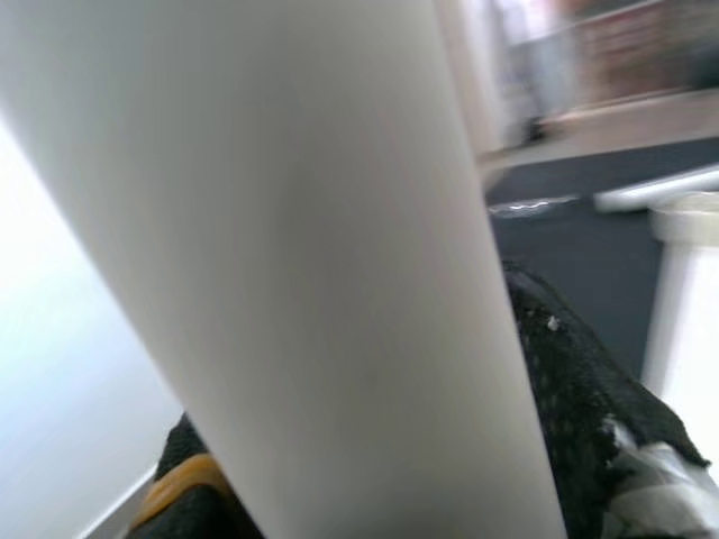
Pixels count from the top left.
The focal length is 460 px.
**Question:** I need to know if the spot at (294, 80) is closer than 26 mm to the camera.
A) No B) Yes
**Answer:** A

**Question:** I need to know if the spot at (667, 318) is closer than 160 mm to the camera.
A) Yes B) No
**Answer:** B

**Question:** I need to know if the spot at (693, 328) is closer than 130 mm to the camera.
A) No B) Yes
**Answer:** A

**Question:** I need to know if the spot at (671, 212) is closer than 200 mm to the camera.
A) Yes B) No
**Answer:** B

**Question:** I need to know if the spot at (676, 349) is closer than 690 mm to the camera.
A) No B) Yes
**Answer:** B

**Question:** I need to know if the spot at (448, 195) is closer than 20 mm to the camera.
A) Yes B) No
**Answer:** B

